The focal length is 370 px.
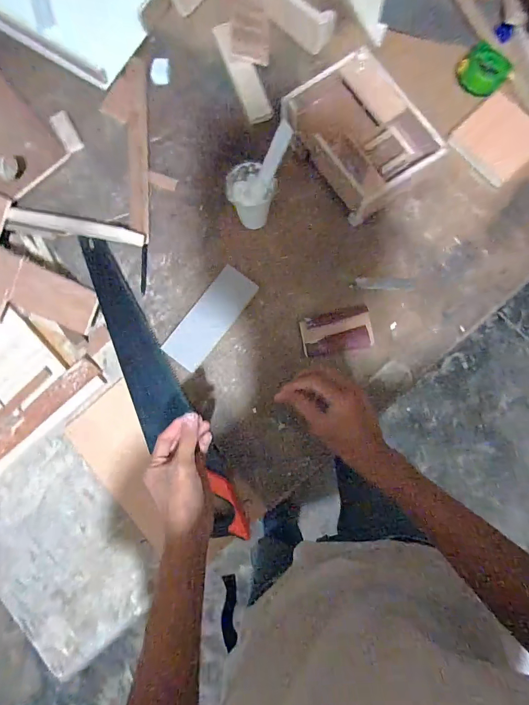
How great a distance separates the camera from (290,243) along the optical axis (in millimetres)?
599

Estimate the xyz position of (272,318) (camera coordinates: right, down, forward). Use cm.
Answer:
(1.3, -5.4, 59.1)

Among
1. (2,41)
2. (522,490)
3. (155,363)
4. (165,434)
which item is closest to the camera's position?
(165,434)

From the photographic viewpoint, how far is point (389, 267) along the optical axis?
58.9 centimetres

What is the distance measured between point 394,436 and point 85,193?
1221 mm

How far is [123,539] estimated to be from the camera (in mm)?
617

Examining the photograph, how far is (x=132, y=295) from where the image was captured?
596 millimetres

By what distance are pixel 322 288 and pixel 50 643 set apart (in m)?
0.723

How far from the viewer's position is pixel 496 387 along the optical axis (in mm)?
1435

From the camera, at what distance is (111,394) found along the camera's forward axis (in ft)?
2.091

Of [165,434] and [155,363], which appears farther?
[155,363]

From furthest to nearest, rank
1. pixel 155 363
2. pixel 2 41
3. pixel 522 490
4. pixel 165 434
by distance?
pixel 522 490 > pixel 2 41 > pixel 155 363 > pixel 165 434

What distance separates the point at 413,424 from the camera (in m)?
1.383

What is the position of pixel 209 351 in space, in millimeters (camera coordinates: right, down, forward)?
(-86, -2, 578)

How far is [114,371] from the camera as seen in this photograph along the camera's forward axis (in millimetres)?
642

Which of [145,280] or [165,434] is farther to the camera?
[145,280]

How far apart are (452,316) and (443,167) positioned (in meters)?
0.240

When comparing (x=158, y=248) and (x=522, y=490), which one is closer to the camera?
(x=158, y=248)

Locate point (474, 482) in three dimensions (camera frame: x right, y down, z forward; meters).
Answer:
(0.782, 0.485, 1.377)

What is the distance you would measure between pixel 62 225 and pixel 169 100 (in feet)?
0.926

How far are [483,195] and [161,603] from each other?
0.720 metres

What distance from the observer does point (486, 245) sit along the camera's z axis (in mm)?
588

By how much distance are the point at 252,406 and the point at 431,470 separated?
106.7cm
